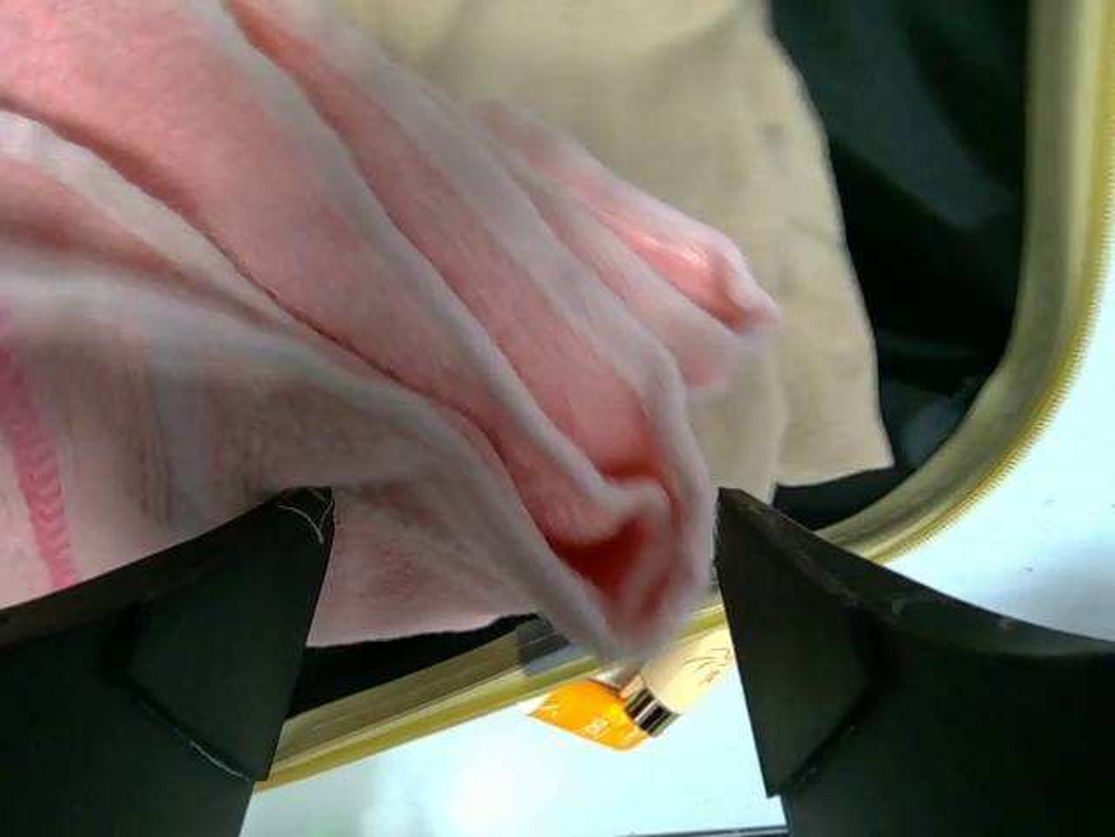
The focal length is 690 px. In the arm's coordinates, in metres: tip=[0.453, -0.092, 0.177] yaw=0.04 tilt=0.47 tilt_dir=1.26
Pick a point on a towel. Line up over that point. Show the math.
Towel: at (436, 349)
Going straight down, the gripper lands at: (519, 502)
Offset right in the image ≈ -0.016 m
Offset up in the image ≈ 0.035 m
Image right, in the arm's axes = (cos(yaw), sin(yaw)) = (cos(0.04), sin(0.04)) = (0.999, 0.040)
Image up, in the arm's axes = (-sin(yaw), cos(yaw)) = (-0.040, 0.999)
Move = offset right × image right + offset up × image up = -0.016 × (0.999, 0.040) + 0.035 × (-0.040, 0.999) = (-0.017, 0.034) m
Target = tip + move = (0.453, -0.092) + (-0.017, 0.034) = (0.436, -0.058) m
Distance to move = √((-0.017)² + 0.034²) = 0.038 m
Lined up to begin with (within 0.02 m)? 0.038 ≥ 0.02, so no
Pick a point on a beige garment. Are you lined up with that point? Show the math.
Beige garment: at (776, 225)
Going straight down, the gripper lands at: (519, 502)
Offset right in the image ≈ 0.077 m
Offset up in the image ≈ 0.048 m
Image right, in the arm's axes = (cos(yaw), sin(yaw)) = (cos(0.04), sin(0.04)) = (0.999, 0.040)
Image up, in the arm's axes = (-sin(yaw), cos(yaw)) = (-0.040, 0.999)
Move = offset right × image right + offset up × image up = 0.077 × (0.999, 0.040) + 0.048 × (-0.040, 0.999) = (0.075, 0.051) m
Target = tip + move = (0.453, -0.092) + (0.075, 0.051) = (0.528, -0.041) m
Distance to move = √(0.075² + 0.051²) = 0.091 m
Lined up (within 0.02 m)? 0.091 ≥ 0.02, so no
